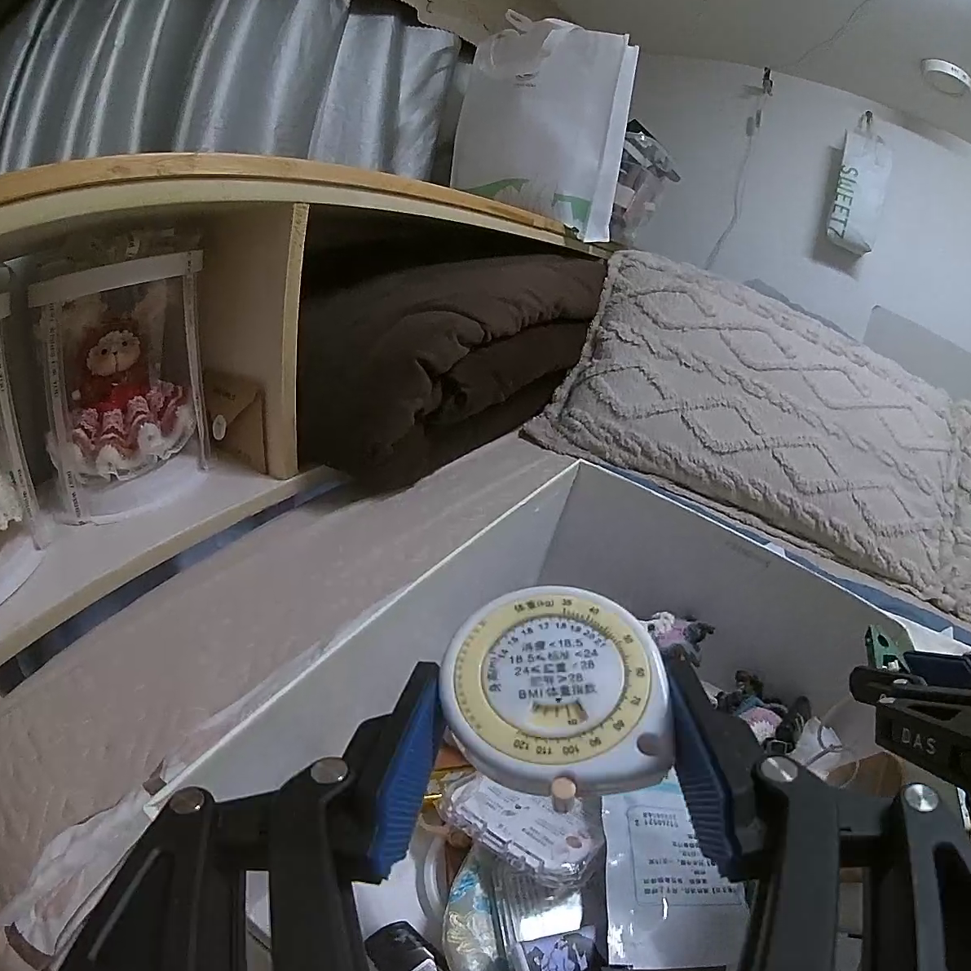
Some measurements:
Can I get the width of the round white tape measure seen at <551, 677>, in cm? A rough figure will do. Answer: 5 centimeters
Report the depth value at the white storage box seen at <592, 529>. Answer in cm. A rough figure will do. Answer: 34 centimeters
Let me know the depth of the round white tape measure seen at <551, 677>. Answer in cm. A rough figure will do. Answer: 11 centimeters
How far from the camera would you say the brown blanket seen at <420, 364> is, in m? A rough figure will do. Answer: 0.41 meters
